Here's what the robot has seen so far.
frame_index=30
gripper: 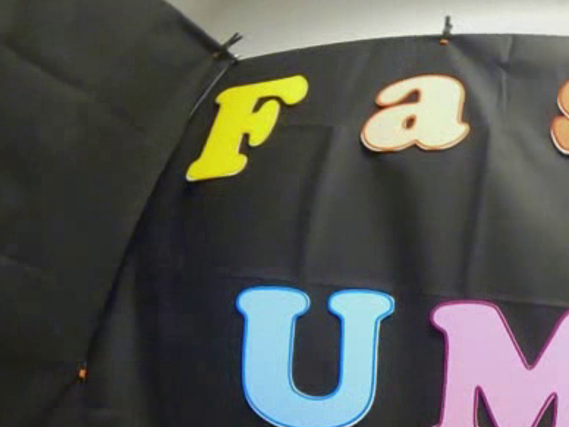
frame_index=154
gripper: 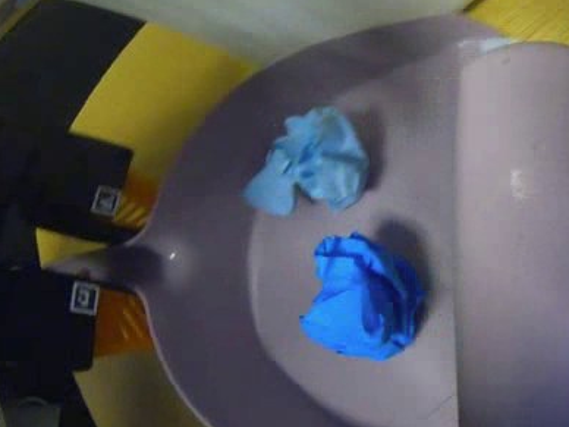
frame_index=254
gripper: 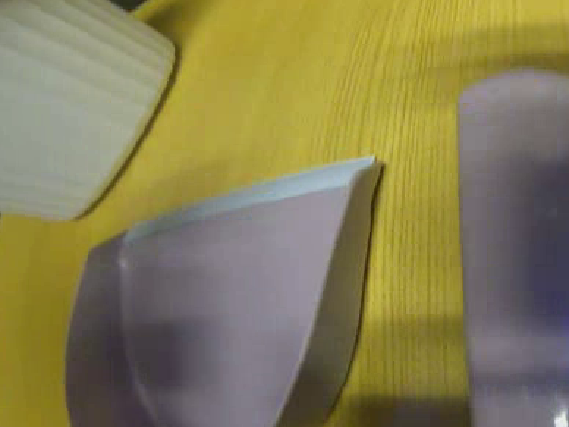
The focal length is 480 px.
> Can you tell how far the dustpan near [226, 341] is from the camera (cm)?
about 22.1 centimetres
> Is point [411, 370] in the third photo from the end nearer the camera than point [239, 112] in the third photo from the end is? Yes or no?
yes
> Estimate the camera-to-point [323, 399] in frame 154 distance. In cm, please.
about 26.2 centimetres
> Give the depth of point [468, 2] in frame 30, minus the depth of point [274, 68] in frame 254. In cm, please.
80.0 centimetres
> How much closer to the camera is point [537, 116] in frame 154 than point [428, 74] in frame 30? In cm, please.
89.9 centimetres
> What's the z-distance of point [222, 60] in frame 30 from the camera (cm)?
about 125.4 centimetres
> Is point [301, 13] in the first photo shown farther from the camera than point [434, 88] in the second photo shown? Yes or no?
yes
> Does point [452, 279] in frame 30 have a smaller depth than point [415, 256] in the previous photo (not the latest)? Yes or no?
no
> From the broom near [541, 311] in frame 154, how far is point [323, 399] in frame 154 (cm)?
about 21.1 centimetres
